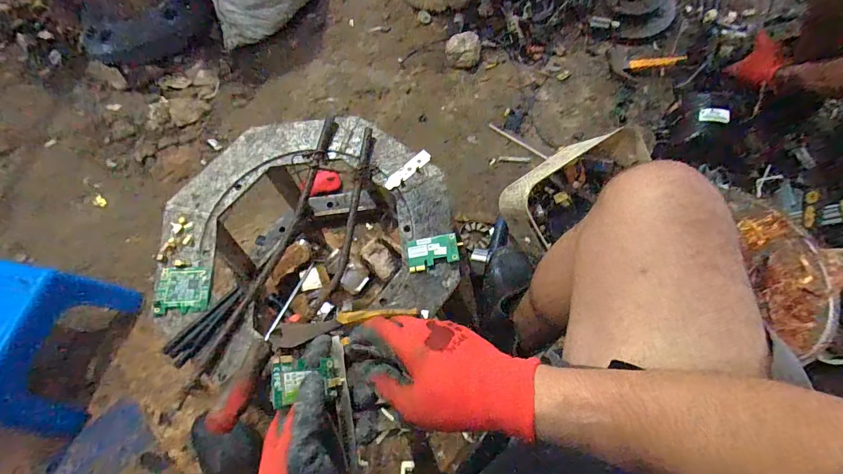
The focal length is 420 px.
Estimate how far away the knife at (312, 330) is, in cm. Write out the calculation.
Opposite edges: (269, 339), (418, 309)
Real size across the view ≈ 18.1 cm
Size in pixels = √((418 - 269)² + (339 - 309)²) = 152 px
Depth = focal length · real size / size in pixels = 420 · 18.1 / 152 = 50.0 cm
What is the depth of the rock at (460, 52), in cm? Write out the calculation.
Opposite edges: (465, 31), (465, 69)
Real size across the view ≈ 10.0 cm
Size in pixels = 69 - 31 = 38 px
Depth = focal length · real size / size in pixels = 420 · 10.0 / 38 = 110.5 cm
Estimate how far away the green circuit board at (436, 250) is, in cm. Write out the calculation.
Opposite edges: (407, 257), (458, 248)
Real size across the view ≈ 6.7 cm
Size in pixels = √((458 - 407)² + (257 - 248)²) = 52 px
Depth = focal length · real size / size in pixels = 420 · 6.7 / 52 = 54.1 cm
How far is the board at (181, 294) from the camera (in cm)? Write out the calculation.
Opposite edges: (154, 291), (210, 291)
Real size across the view ≈ 7.2 cm
Size in pixels = 210 - 154 = 56 px
Depth = focal length · real size / size in pixels = 420 · 7.2 / 56 = 54.0 cm
